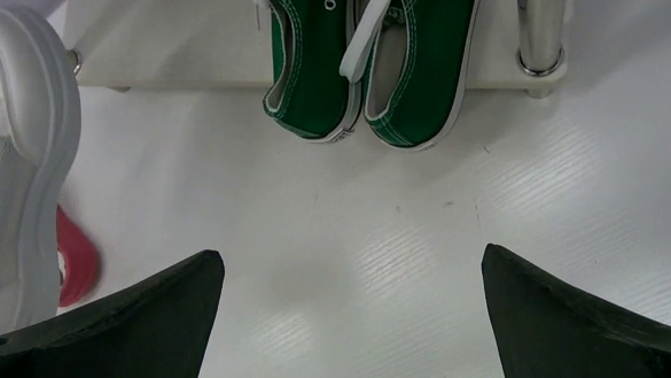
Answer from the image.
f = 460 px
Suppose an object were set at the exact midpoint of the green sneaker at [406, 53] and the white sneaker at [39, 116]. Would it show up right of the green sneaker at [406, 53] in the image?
No.
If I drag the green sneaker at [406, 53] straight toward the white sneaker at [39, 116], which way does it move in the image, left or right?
Left.
